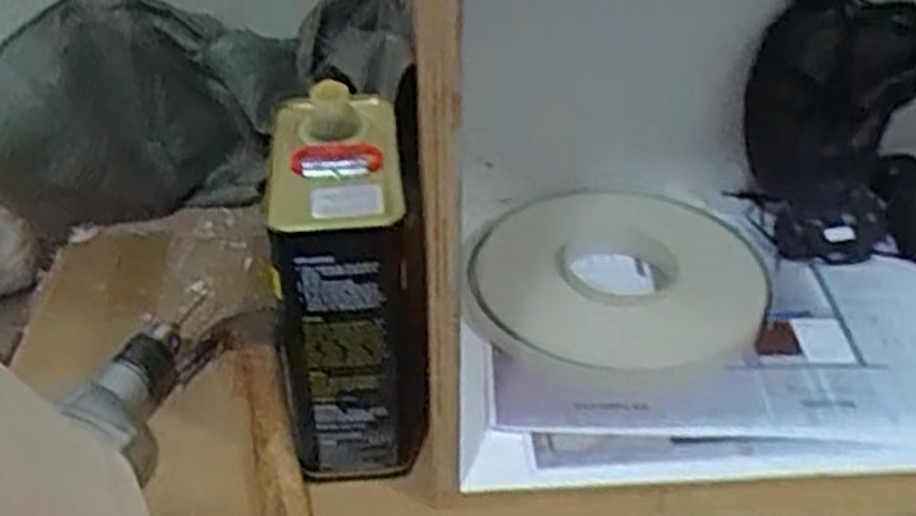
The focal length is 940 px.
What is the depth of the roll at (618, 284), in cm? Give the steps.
Edge pixels: (465, 284), (770, 284)
Actual span ~ 28.0 cm
Span in pixels = 770 - 465 = 305 px
Depth = focal length * actual span / span in pixels = 940 * 28.0 / 305 = 86.3 cm
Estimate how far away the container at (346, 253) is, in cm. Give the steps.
Edge pixels: (328, 78), (368, 476)
Actual span ~ 30.3 cm
Span in pixels = sqrt((368 - 328)**2 + (476 - 78)**2) = 400 px
Depth = focal length * actual span / span in pixels = 940 * 30.3 / 400 = 71.2 cm
